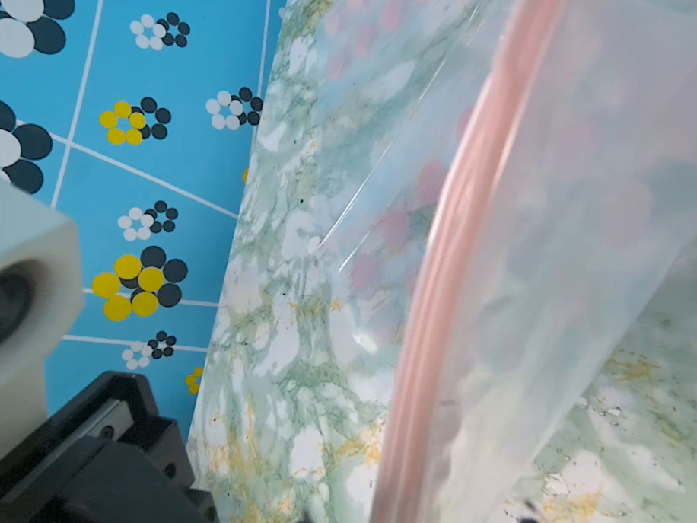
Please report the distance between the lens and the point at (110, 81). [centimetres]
59.5 cm.

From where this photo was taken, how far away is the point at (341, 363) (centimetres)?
36.0 cm.

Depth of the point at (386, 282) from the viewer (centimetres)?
33.8 cm.

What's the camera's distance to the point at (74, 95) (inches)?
22.8 in.

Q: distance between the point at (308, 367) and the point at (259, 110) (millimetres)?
395 mm.

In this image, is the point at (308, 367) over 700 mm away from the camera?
No.

